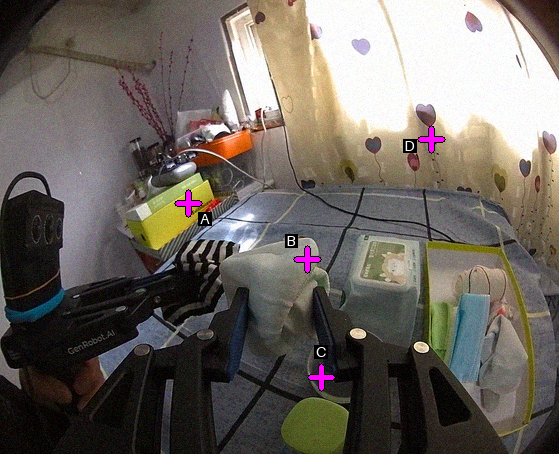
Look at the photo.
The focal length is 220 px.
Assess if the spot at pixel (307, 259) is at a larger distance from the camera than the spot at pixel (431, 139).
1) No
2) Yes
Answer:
1
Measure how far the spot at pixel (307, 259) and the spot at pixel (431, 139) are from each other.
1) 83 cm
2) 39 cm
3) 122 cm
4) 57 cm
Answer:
4
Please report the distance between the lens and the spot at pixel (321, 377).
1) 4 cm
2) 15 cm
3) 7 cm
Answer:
2
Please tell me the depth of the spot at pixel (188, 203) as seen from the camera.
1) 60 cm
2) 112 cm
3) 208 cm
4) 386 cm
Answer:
1
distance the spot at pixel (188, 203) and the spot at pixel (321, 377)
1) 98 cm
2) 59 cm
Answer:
2
